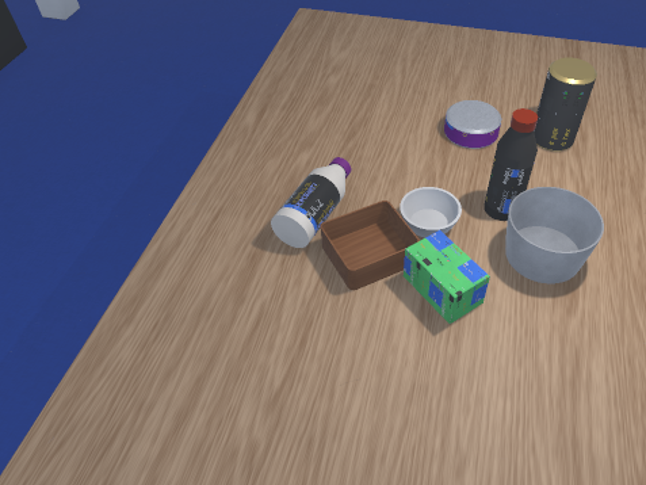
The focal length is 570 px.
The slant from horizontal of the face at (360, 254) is 0°.
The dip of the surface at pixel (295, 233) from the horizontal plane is 90°.
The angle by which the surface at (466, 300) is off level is 89°.
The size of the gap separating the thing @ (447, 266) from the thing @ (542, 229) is 6 cm.
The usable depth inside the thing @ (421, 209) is 3 cm.
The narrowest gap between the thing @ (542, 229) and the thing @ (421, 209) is 6 cm.
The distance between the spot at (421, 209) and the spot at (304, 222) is 17 cm.
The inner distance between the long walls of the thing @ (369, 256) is 8 cm.
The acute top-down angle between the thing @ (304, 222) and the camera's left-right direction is 61°.
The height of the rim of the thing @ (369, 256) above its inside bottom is 4 cm.
